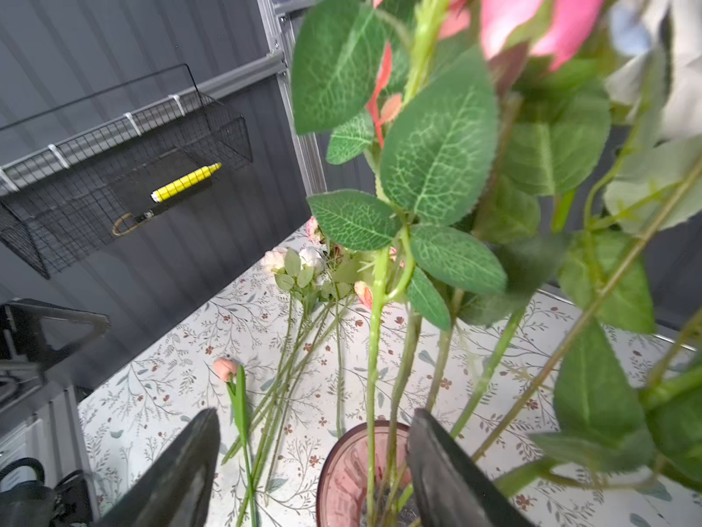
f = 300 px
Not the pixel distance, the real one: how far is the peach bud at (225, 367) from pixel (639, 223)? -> About 0.538 m.
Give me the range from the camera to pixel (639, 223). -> About 0.131 m.
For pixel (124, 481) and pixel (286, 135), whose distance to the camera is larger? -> Pixel (286, 135).
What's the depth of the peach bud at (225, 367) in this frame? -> About 0.506 m.
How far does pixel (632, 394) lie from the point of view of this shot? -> About 0.117 m.
